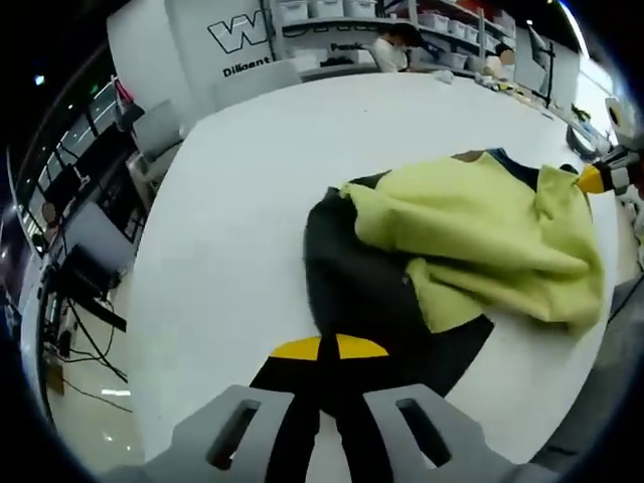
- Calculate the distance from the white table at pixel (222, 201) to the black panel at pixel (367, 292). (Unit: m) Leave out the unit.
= 0.232
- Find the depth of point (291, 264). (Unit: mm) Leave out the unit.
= 187
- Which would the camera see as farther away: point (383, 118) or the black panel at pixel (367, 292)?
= point (383, 118)
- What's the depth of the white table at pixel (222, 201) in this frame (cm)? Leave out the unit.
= 26.2
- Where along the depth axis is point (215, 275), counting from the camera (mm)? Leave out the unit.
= 190
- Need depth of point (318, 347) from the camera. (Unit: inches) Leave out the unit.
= 3.7
